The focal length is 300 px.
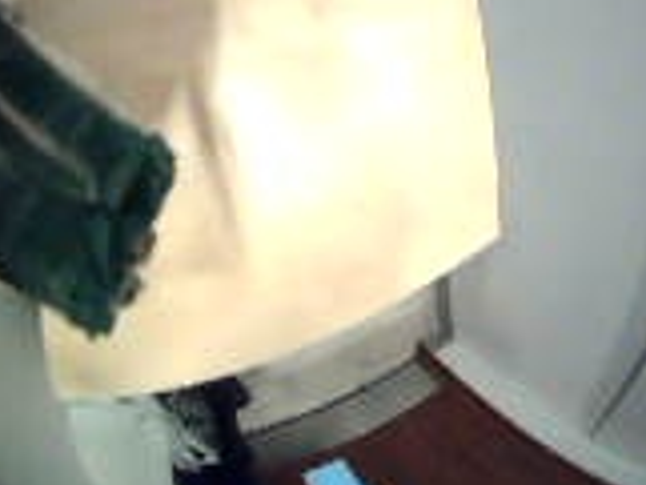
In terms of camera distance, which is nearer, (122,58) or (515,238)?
(122,58)

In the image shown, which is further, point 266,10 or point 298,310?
point 298,310

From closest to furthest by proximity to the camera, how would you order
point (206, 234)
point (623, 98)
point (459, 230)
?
point (206, 234) → point (459, 230) → point (623, 98)

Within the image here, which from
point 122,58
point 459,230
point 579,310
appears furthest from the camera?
point 579,310

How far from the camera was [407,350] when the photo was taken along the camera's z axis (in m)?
1.555

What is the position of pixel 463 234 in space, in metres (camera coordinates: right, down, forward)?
(0.106, 0.000, 0.225)

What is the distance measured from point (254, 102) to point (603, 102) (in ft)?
2.083

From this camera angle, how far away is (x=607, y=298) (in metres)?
0.589

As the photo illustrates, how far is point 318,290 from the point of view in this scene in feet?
0.641

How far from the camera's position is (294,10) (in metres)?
0.114

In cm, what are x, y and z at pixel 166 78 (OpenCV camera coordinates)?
(-7.3, -6.5, 11.3)

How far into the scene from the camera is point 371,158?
166mm

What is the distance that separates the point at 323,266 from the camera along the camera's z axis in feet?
0.617

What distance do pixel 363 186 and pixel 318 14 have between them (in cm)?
9.9

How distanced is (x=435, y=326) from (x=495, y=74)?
1.289m

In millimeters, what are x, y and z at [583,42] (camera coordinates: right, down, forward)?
(493, -317, 342)

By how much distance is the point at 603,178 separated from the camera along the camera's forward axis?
18.36 inches

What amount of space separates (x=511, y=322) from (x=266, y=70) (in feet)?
3.836

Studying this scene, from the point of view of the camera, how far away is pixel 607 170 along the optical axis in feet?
1.471

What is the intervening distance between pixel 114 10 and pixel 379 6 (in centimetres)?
13.6

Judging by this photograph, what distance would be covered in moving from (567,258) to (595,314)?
186 millimetres

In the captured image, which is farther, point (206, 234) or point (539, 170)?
point (539, 170)

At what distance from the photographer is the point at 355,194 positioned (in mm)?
173
